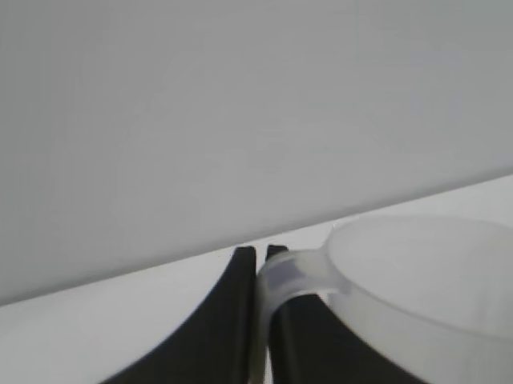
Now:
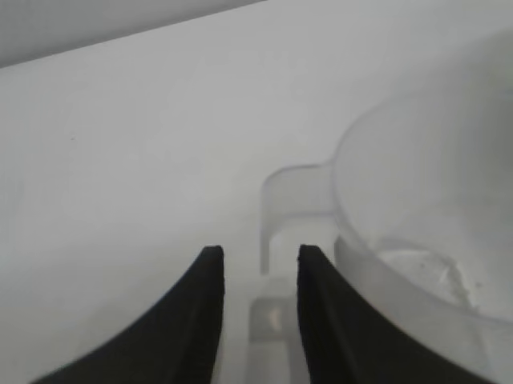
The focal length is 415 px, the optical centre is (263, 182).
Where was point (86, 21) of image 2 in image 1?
[162, 253]
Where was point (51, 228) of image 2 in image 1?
out of view
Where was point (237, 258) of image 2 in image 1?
out of view
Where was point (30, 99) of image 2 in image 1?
[110, 335]
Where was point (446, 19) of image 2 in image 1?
[472, 272]
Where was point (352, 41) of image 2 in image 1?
[386, 290]
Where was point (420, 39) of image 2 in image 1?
[448, 294]
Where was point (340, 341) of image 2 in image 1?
on the gripper
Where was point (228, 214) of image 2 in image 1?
out of view
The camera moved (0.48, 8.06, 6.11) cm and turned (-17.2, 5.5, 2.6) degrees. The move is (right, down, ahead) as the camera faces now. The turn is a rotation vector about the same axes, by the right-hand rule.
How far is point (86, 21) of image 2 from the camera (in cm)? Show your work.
Same point in image 1: (162, 253)
Lens distortion: small
Without the rotation = (162, 253) rotated by (17.2, -5.5, -2.6) degrees = (120, 133)
Parallax in y = 133 - 21 = 112 px
Pixels from centre = 133 - 182 = -49 px
Depth = (focal length × move down - pixels from centre × move ahead) / parallax = (415 × 8.06 - (-49) × 6.11) / 112 = (3344.9 - (-299.39)) / 112 = 3644.29 / 112 = 32.5 cm
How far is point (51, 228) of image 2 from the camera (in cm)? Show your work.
Same point in image 1: out of view, so can't triangulate
Estimated depth ≈ 19.8 cm
